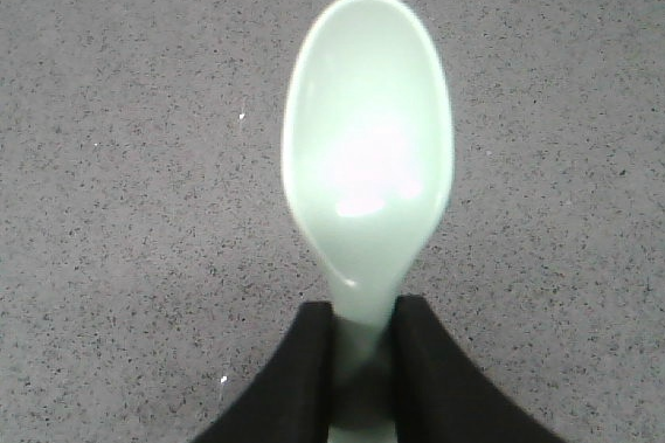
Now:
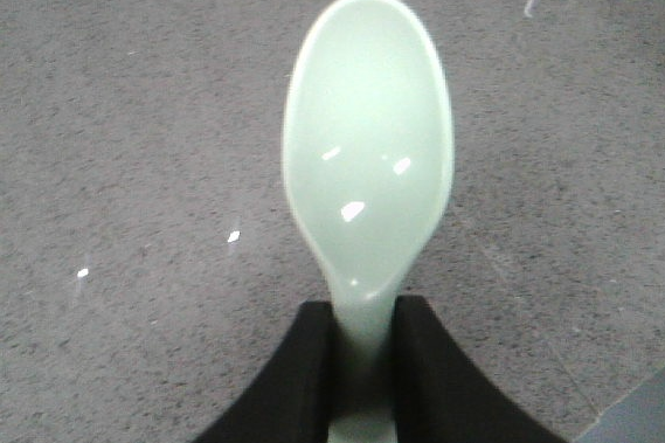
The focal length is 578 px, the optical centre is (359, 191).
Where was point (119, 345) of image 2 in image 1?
[504, 231]
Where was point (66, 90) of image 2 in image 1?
[489, 0]
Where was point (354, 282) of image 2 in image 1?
moved
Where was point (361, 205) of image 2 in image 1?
moved
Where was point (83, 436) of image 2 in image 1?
[463, 294]
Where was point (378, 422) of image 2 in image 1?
moved
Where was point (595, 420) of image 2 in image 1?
out of view
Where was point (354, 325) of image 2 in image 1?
moved
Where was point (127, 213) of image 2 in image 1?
[527, 123]
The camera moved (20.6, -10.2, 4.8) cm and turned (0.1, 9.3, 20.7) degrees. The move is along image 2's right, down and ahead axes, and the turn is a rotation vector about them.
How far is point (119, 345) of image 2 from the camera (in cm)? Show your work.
Same point in image 1: (504, 231)
Lens distortion: small
Corrected for the turn = (504, 231) rotated by (-0.1, -9.3, -20.7) degrees = (414, 195)
Parallax in x = 414 - 119 = 295 px
Pixels from centre = 414 - 359 = 55 px
Depth = (focal length * move right - pixels from centre * move ahead) / parallax = (578 * 20.6 - 55 * 4.8) / 295 = (11906.8 - 264) / 295 = 11642.8 / 295 = 39.5 cm
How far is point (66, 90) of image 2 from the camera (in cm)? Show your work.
Same point in image 1: (489, 0)
Lens distortion: small
Corrected for the turn = (489, 0) rotated by (-0.1, -9.3, -20.7) degrees = (321, -13)
Parallax in x = 321 - 66 = 255 px
Pixels from centre = 321 - 359 = -38 px
Depth = (focal length * move right - pixels from centre * move ahead) / parallax = (578 * 20.6 - (-38) * 4.8) / 255 = (11906.8 - (-182.4)) / 255 = 12089.2 / 255 = 47.4 cm
